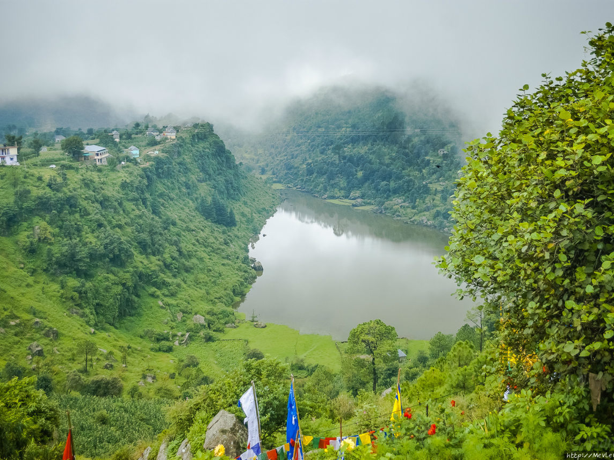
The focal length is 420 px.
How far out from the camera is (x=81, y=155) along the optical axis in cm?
4797

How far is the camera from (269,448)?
35.4 feet

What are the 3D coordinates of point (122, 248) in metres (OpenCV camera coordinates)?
(-16.62, 1.65, 38.46)

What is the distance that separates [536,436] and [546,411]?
0.28 metres

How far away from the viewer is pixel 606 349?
3718 millimetres

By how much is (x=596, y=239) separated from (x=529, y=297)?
84 cm

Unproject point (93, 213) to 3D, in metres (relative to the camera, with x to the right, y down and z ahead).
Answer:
(-19.87, -1.55, 39.79)

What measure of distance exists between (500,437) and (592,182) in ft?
8.57

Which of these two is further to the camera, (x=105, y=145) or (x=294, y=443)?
(x=105, y=145)

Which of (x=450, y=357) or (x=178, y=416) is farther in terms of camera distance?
(x=450, y=357)

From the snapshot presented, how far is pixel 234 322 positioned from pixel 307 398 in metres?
20.7

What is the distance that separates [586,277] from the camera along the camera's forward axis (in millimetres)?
3700

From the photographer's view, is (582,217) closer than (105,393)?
Yes

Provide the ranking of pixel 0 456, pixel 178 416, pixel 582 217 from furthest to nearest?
pixel 178 416
pixel 0 456
pixel 582 217

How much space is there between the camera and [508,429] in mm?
4165

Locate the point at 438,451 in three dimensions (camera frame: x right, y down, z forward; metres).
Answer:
(1.30, 2.20, 4.14)

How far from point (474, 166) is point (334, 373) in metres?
23.0

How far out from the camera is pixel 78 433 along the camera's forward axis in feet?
54.4

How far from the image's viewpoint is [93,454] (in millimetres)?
15061

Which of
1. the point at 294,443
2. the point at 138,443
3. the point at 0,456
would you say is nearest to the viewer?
the point at 294,443

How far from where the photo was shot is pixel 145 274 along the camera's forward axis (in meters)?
38.9

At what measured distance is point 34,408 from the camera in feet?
41.1

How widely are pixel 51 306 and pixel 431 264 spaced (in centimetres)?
3584
